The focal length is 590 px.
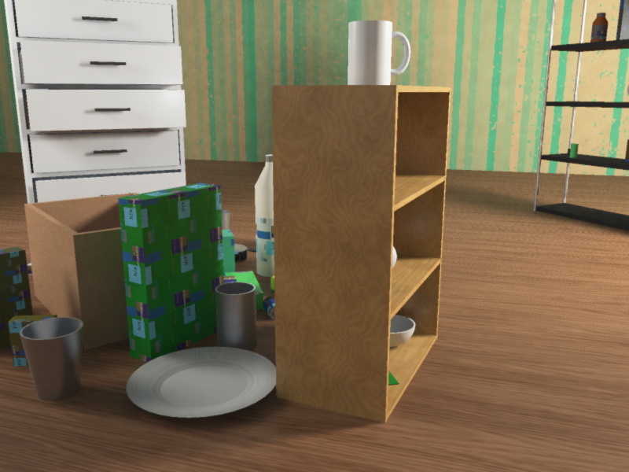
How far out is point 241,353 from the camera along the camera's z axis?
1049 millimetres

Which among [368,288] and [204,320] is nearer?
[368,288]

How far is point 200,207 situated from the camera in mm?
1094

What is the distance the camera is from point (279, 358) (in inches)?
35.81

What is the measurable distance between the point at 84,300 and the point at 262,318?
35.9cm

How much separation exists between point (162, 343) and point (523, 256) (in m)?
1.125

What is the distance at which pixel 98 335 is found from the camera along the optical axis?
111.0 cm

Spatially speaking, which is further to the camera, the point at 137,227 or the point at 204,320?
the point at 204,320

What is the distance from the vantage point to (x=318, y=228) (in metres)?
0.834

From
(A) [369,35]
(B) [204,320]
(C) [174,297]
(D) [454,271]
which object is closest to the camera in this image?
(A) [369,35]

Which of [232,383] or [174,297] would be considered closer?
[232,383]

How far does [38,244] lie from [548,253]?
1.385 metres

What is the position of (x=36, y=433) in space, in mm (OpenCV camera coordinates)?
(-392, 278, 830)

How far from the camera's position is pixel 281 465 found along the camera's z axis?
759 millimetres

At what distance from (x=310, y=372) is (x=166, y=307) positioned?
1.033ft

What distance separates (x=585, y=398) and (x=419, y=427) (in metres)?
0.288

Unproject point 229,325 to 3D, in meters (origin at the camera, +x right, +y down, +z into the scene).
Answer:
(-0.155, 0.162, 1.071)

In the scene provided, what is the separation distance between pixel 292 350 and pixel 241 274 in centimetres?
54.8

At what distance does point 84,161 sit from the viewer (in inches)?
88.17

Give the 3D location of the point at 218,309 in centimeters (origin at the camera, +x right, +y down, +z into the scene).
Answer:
(-17.6, 13.5, 107.8)

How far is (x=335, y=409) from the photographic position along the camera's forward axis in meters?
0.887

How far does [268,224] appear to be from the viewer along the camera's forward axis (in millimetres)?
1503

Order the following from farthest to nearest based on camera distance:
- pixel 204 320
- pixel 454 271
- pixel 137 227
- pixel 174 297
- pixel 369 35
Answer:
pixel 454 271 → pixel 204 320 → pixel 174 297 → pixel 137 227 → pixel 369 35
